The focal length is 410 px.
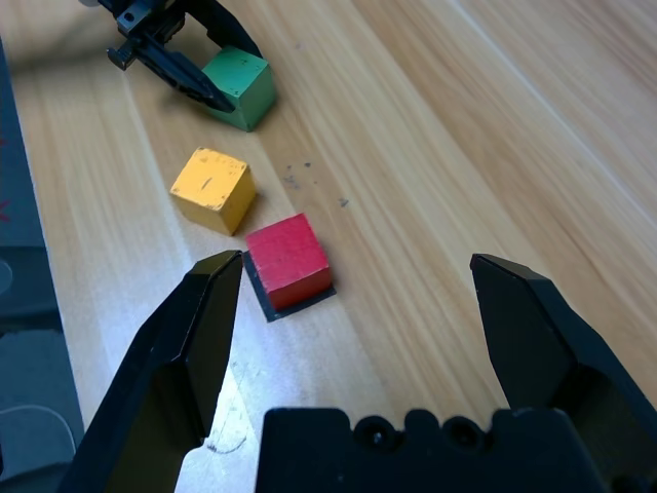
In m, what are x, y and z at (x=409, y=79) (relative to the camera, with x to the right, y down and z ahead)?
(0.073, -0.141, 0.345)

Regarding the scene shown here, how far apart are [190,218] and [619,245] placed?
296mm

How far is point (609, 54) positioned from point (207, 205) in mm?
359

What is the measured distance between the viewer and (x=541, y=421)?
60 millimetres

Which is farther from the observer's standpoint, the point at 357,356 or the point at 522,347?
the point at 357,356

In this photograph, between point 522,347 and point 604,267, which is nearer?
point 522,347

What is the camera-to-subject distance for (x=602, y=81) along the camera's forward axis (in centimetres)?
33.3

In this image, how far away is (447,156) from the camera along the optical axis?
31.0 centimetres

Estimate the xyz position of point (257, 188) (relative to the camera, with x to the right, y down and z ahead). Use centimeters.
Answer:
(-4.9, -4.2, 30.3)

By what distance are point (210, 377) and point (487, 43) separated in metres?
0.38

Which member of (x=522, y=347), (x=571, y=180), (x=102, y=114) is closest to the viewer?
(x=522, y=347)

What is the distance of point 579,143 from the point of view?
12.18 inches

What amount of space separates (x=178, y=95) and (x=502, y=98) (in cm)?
27.1

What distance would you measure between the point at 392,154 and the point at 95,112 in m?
0.25

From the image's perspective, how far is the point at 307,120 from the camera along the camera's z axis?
1.079 feet

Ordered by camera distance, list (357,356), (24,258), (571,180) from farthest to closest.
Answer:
(24,258), (571,180), (357,356)

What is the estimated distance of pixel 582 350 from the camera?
0.257ft

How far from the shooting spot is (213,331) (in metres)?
0.10

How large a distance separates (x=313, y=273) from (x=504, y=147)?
0.19m

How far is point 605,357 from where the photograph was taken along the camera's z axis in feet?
0.25

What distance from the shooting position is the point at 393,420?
0.770 ft

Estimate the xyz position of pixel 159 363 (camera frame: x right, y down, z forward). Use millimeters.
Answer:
(-31, 22, 77)
